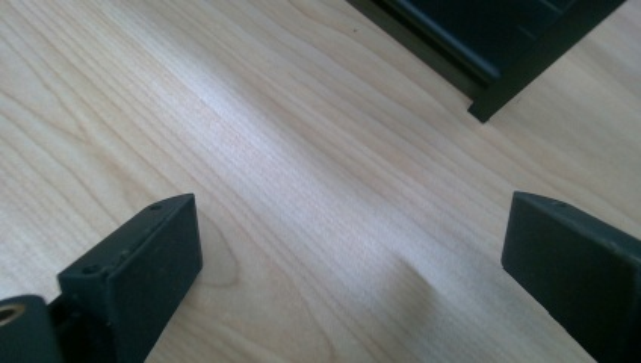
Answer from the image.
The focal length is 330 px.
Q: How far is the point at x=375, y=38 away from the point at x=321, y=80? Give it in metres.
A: Around 0.043 meters.
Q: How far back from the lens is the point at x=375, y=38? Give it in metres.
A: Around 0.160 meters.
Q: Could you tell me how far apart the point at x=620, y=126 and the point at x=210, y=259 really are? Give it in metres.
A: Around 0.218 meters.
